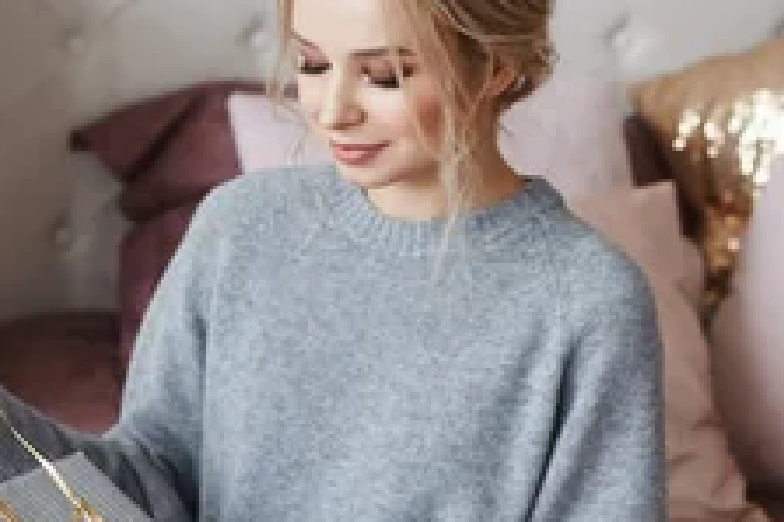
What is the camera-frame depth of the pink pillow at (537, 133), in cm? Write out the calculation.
Edge pixels: (236, 158), (626, 135)
Actual size parallel to the image plane ≈ 36.8 cm
Apparent size = √((626 − 236)² + (158 − 135)²) = 391 px
Focal length ≈ 2700 px
Distance = focal length × actual size ÷ apparent size = 2700 × 36.8 ÷ 391 = 254.1 cm
